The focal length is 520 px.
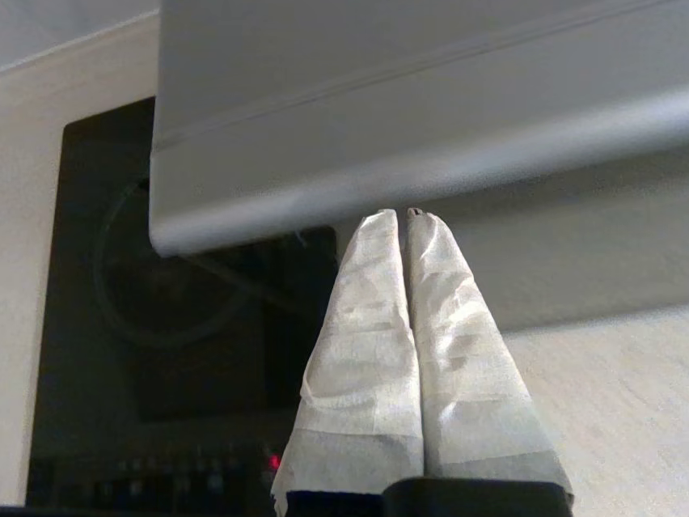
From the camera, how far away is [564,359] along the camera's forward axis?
1.206 feet

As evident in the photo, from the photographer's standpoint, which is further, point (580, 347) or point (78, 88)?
point (78, 88)

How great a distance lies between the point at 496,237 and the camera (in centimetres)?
39.8

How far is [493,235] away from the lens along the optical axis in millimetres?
399

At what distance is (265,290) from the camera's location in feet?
1.386

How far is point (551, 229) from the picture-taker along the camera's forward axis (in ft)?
1.273

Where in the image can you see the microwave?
(475, 86)

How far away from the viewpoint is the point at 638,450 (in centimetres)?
33.8

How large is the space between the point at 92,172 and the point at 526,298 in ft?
1.409

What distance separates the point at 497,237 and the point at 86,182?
0.403 m

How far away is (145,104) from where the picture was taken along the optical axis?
52.2 cm

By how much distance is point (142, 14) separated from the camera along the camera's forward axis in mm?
564

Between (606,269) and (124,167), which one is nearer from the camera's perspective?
(606,269)

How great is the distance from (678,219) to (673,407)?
0.129m

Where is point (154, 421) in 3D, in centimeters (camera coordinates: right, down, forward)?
(-15.8, 13.5, 43.3)

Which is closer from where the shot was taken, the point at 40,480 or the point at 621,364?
the point at 621,364

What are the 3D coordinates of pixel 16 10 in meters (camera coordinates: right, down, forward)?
(-0.348, -0.264, 0.550)

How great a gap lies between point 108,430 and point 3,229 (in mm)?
269
